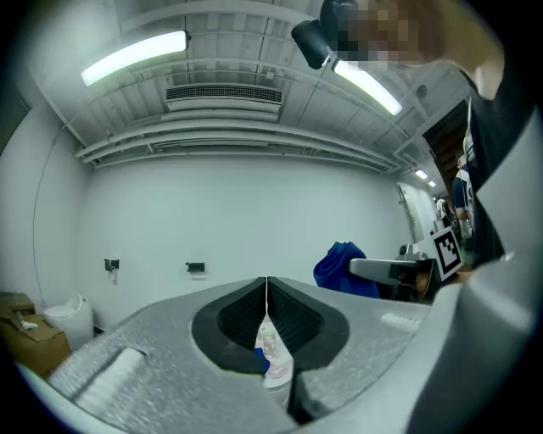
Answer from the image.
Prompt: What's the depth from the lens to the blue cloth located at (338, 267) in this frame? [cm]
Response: Maybe 15cm.

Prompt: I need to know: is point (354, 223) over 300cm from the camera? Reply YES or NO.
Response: NO

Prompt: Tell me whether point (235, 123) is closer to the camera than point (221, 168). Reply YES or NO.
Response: YES

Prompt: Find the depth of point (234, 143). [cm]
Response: Maybe 162cm.

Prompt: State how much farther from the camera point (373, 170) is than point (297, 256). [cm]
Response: 102cm more distance.

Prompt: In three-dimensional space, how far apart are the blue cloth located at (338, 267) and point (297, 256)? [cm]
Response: roughly 138cm

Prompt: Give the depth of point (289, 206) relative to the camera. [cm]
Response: Point (289, 206) sits about 163cm away.

